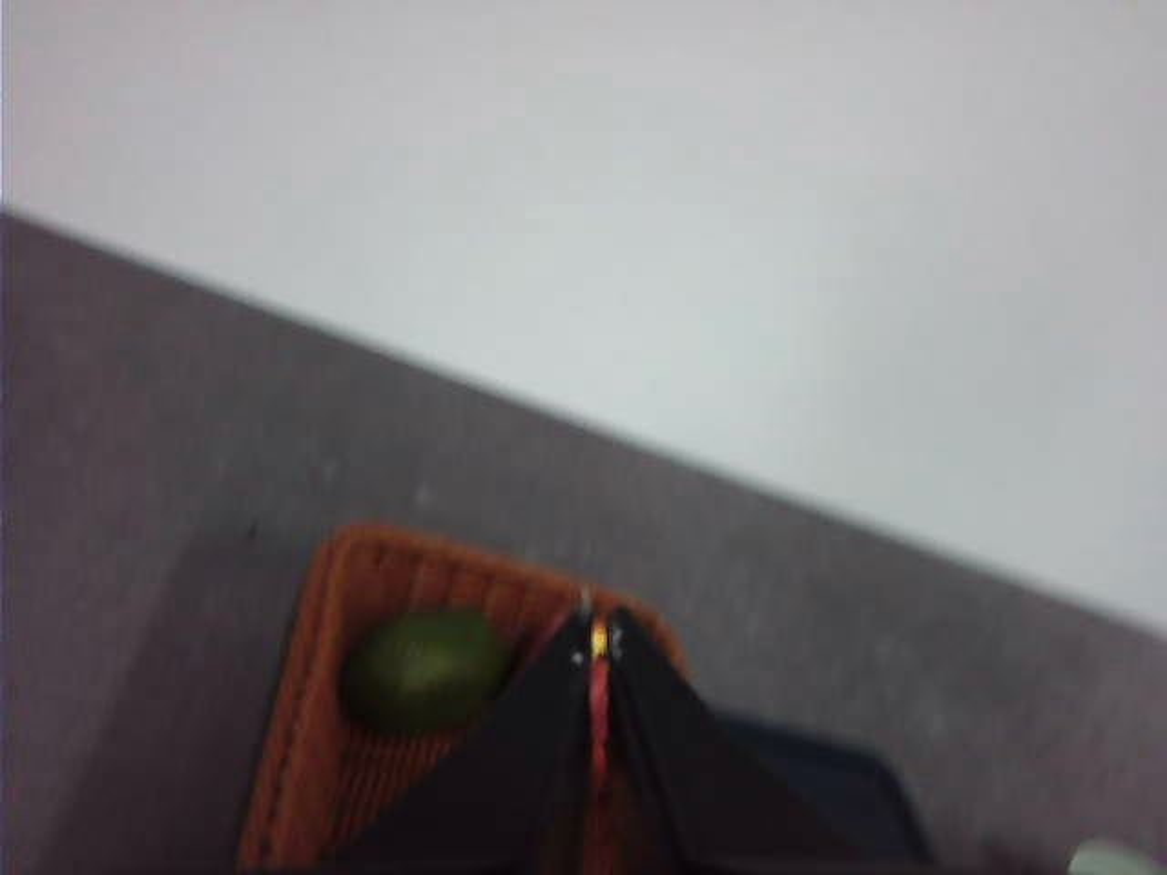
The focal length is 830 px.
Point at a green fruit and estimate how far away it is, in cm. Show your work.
Position in the image: (423, 669)
Edges: (339, 682), (507, 664)
Size in the image = sqrt((507 - 339)^2 + (682 - 664)^2) = 169 px
Real size: about 7.6 cm
Depth = focal length * real size / size in the image = 830 * 7.6 / 169 = 37.3 cm
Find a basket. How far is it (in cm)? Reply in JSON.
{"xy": [320, 713], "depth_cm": 33.0}
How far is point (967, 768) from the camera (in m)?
0.605
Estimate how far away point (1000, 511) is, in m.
0.892
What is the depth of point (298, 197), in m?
0.643
